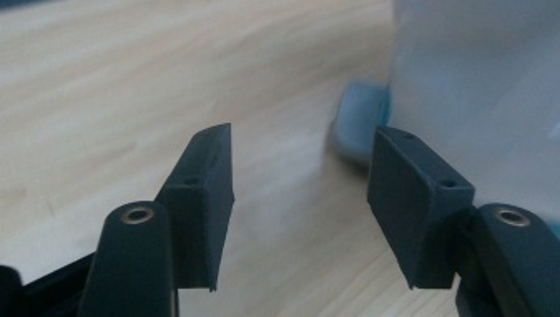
Range to the spot at (343, 314) in millimeters? Number only. -> 216
If I'm looking through this camera, how far away is the spot at (175, 130) in millimeters? Number only. -> 272
Tell me how far into the scene the spot at (409, 163) sits, measured from the camera. Give it in millimeters. Number only. -> 83
Nearer to camera: the spot at (138, 121), or the spot at (326, 43)? -> spot at (138, 121)
Is the spot at (260, 5) further away from the camera than the spot at (341, 185)? Reply YES or NO. -> YES
Estimate the real-world distance between the spot at (260, 5) and the spot at (138, 121). Give it in millimeters. Number only. -> 187
Using depth, how far is the spot at (326, 43) from the spot at (175, 130) in millimeters? Number only. -> 173
Tell me the distance between the spot at (341, 185) and the spot at (409, 163). Give it in millimeters. Number only. -> 183
